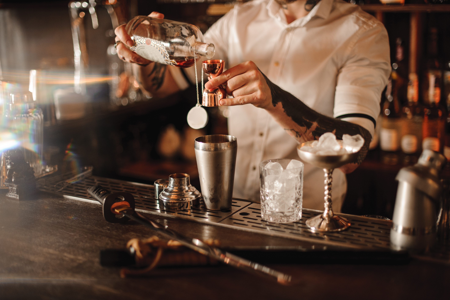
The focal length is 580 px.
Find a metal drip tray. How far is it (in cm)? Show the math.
Location: (242, 216)
Opposite edges: (42, 187), (388, 241)
Size in pixels = sqrt((388 - 42)^2 + (241 - 187)^2) = 350 px
Actual size: about 66.5 cm
Distance = focal length * actual size / size in pixels = 580 * 66.5 / 350 = 110.2 cm
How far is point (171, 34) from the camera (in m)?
1.180
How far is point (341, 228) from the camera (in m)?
1.064
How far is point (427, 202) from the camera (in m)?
0.960
